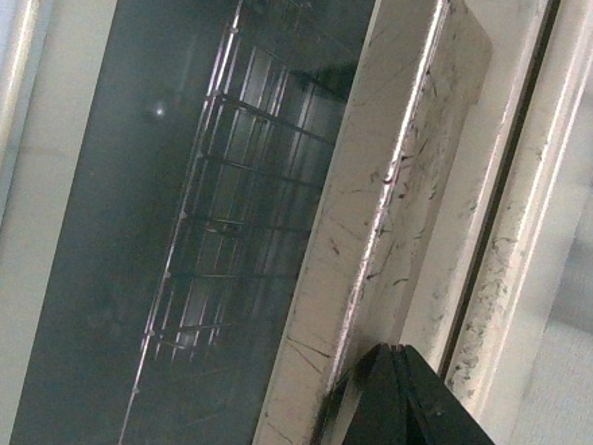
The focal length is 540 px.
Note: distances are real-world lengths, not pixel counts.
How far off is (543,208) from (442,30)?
0.038m

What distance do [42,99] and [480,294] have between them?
15.2cm

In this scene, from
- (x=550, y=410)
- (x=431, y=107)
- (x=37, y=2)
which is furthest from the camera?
(x=550, y=410)

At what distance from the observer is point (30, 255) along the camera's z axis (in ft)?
0.601

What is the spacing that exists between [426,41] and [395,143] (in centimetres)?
1.5

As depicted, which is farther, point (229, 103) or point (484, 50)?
point (229, 103)

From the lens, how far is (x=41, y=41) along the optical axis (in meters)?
0.194

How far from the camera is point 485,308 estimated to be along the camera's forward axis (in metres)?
0.097

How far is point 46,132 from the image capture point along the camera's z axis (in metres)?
0.180

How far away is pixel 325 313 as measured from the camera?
83 millimetres

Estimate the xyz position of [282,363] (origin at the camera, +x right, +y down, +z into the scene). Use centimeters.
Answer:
(-0.2, 2.3, 8.7)

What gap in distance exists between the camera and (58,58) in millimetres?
177

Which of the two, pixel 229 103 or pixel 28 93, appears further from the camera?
pixel 229 103

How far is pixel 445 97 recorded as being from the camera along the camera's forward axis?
0.084m

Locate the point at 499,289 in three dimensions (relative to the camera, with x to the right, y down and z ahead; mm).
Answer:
(37, 12, 96)

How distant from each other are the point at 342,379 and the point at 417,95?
0.045 metres

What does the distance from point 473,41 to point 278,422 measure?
6.9 cm

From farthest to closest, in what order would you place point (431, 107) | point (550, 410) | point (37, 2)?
point (550, 410) → point (37, 2) → point (431, 107)

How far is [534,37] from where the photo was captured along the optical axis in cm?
9.2

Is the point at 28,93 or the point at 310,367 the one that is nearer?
the point at 310,367

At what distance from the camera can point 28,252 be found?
7.20 inches

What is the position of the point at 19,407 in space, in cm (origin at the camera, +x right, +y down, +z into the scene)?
(-9.8, 6.6, 19.4)

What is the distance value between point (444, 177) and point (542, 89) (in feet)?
0.077
